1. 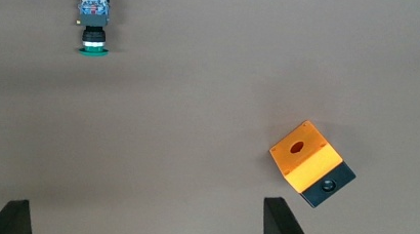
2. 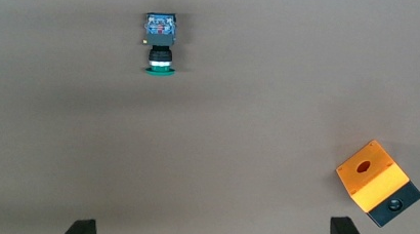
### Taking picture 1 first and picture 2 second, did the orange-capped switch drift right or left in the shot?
right

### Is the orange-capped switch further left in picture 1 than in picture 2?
yes

